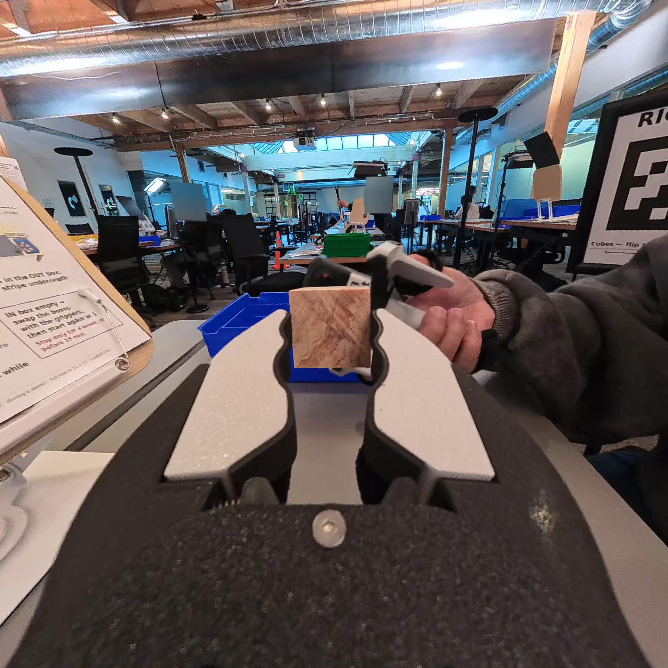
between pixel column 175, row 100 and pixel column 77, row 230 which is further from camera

Pixel column 77, row 230

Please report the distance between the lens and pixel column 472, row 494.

0.06 metres

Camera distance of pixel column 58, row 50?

3.08 metres

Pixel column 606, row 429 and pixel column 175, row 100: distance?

5.28 metres

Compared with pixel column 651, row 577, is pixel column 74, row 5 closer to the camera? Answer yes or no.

No

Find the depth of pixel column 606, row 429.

0.33 metres

